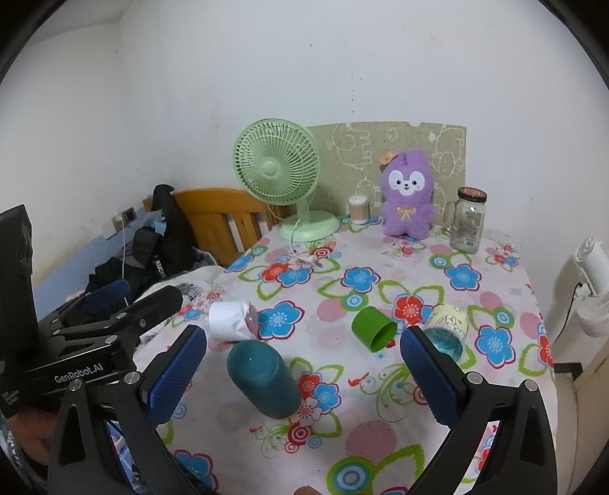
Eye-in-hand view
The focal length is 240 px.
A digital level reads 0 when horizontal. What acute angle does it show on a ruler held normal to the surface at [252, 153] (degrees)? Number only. 7
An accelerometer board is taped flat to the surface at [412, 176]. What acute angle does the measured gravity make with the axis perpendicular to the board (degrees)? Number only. 49
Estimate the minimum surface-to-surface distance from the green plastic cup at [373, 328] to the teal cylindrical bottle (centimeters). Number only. 11.2
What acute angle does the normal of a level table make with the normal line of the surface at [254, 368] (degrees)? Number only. 3
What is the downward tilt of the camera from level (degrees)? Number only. 29
